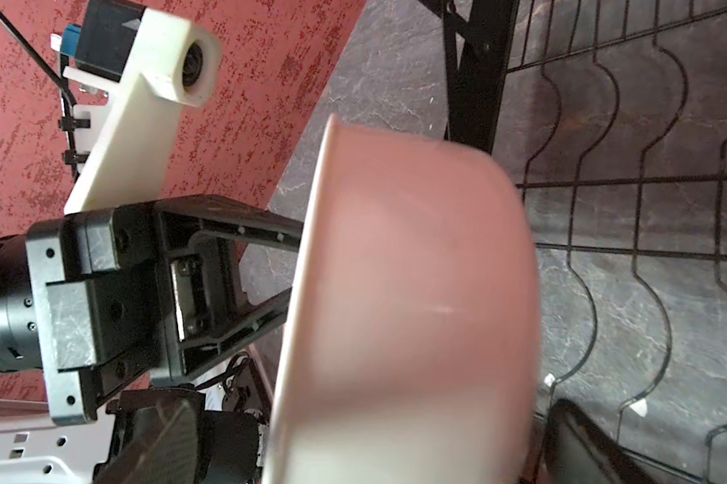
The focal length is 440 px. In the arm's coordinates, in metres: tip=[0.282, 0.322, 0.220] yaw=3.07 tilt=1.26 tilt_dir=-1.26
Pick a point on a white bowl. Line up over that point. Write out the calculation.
White bowl: pixel (407, 377)
Spot straight below the gripper: (692, 468)
Offset right in the image ≈ 0.020 m (measured parallel to the ground, though from here the point appears left of the landing spot)
Offset up in the image ≈ 0.005 m
Image right, in the arm's axes = (cos(yaw), sin(yaw)) = (cos(3.07), sin(3.07)) = (-0.997, 0.072)
Image up, in the arm's axes = (-sin(yaw), cos(yaw)) = (-0.072, -0.997)
Move = offset right × image right + offset up × image up = 0.020 × (-0.997, 0.072) + 0.005 × (-0.072, -0.997) = (-0.020, -0.004) m
New position = tip + move = (0.282, 0.322) + (-0.020, -0.004) = (0.262, 0.318) m
Length of the move = √((-0.020)² + (-0.004)²) = 0.02040 m
Lined up before moving (within 0.02 m)? 0.02040 ≥ 0.02, so no
